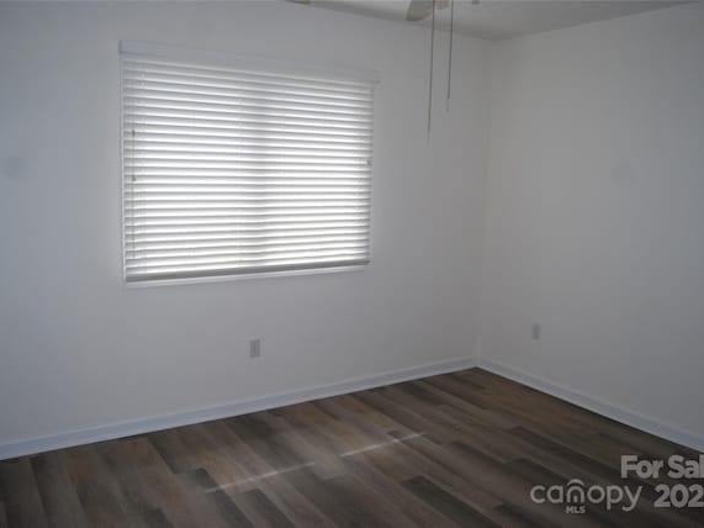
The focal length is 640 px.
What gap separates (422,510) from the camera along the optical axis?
9.65ft

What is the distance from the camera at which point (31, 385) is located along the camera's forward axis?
3325 mm

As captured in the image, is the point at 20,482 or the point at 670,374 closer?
the point at 20,482

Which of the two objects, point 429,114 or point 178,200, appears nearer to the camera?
point 178,200

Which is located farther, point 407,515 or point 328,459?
point 328,459

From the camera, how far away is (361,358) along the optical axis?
14.8ft

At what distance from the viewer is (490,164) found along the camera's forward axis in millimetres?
4907

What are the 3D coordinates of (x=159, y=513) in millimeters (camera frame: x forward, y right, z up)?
(2840, -850, -1103)

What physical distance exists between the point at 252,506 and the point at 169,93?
218 centimetres

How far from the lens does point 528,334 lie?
4680mm

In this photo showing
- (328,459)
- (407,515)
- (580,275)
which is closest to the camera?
(407,515)

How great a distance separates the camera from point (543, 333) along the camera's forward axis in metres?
4.57

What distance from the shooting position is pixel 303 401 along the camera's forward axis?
167 inches

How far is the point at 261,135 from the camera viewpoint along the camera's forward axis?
384 cm

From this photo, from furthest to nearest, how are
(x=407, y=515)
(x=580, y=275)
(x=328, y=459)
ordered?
(x=580, y=275), (x=328, y=459), (x=407, y=515)

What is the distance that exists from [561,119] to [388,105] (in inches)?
46.1

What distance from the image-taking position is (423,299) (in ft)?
15.6

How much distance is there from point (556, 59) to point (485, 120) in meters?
0.70

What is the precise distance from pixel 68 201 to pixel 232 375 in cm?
140

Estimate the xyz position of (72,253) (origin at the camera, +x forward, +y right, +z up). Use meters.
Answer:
(3.35, -1.46, 0.05)

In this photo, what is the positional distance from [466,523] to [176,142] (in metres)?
2.44

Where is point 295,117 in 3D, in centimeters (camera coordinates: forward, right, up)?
(395, -35, 90)

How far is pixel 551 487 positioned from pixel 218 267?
217cm
